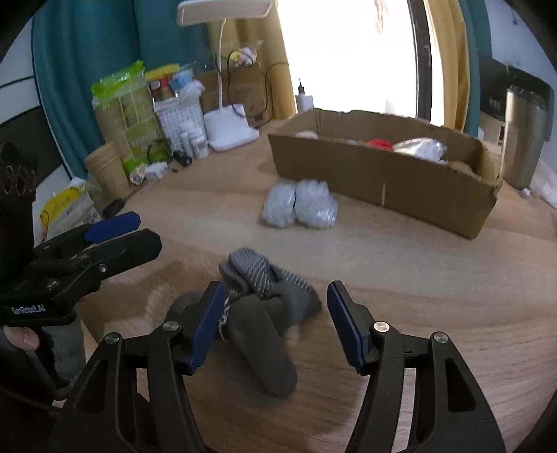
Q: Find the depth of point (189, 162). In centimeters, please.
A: 38.3 centimeters.
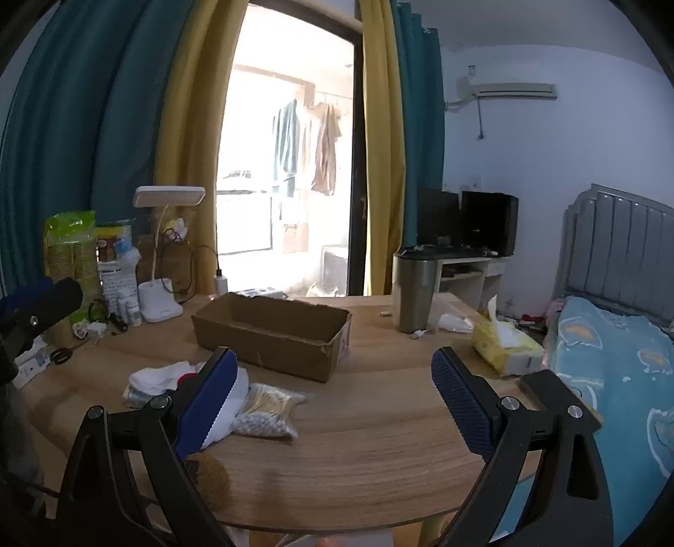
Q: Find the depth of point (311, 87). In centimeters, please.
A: 164.5 centimeters.
